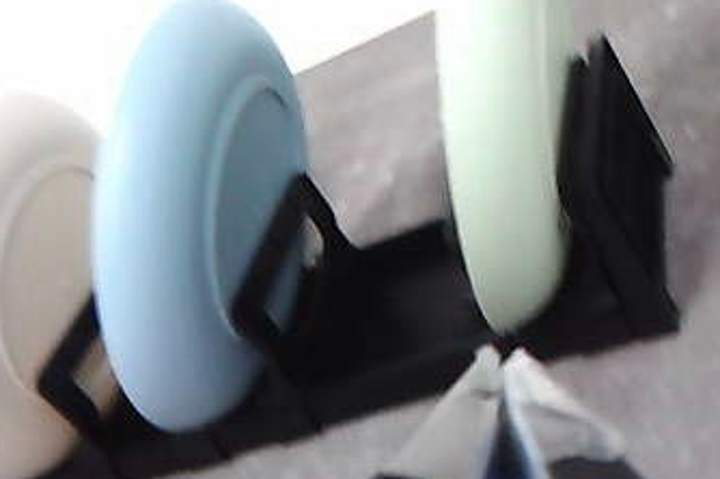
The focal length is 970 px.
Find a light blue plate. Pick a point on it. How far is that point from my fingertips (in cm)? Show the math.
Where the fingertips would meet: at (503, 383), depth ≈ 13.4 cm
Light blue plate: at (201, 154), depth ≈ 38.8 cm
Ahead = object depth - fingertip depth = 38.8 - 13.4 = 25.4 cm
Right of the fingertips ≈ -12.1 cm
Down from the fingertips ≈ -4.2 cm
Distance = √(ahead² + right² + down²) = √(25.4² + (-12.1)² + (-4.2)²) = 28.4 cm
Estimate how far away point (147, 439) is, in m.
0.489
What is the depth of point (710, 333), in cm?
38.1
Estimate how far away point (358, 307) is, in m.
0.511
